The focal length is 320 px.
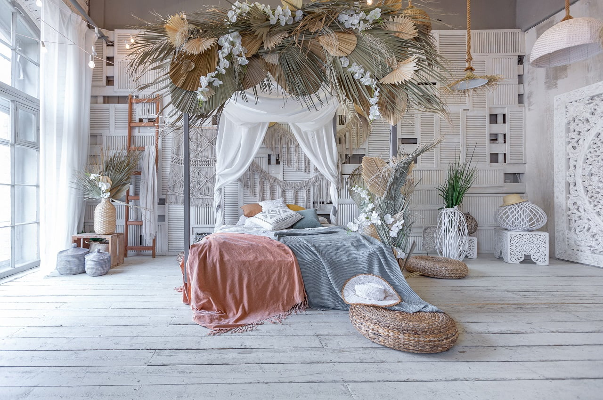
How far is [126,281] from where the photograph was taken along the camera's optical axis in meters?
3.35

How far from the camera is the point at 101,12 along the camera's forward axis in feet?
15.7

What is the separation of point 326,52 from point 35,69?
13.6 ft

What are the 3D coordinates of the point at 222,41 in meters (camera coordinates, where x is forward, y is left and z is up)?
(2.00, 0.50, 1.01)

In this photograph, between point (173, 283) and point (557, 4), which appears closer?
point (173, 283)

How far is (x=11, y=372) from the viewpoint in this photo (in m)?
1.66

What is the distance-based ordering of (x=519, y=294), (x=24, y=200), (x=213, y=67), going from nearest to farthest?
(x=213, y=67) < (x=519, y=294) < (x=24, y=200)

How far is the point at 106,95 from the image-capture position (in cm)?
478

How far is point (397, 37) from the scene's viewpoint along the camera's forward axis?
78.4 inches

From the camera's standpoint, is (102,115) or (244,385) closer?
(244,385)

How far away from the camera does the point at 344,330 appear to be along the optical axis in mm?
2193

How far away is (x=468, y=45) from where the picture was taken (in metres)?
3.17

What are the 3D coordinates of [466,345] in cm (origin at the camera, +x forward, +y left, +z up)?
(197, -103, -91)

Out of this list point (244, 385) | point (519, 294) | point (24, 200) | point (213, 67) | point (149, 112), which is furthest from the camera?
point (149, 112)

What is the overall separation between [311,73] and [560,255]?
14.6ft

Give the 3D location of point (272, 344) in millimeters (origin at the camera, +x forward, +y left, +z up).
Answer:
(1993, 180, -914)

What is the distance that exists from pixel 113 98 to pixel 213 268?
3.88m

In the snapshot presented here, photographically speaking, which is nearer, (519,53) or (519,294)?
(519,294)

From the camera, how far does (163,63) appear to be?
6.99 feet

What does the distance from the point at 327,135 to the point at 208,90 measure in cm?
229

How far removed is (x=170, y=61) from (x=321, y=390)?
2.10 meters

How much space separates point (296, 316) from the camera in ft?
8.04

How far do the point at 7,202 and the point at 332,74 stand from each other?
3990 millimetres
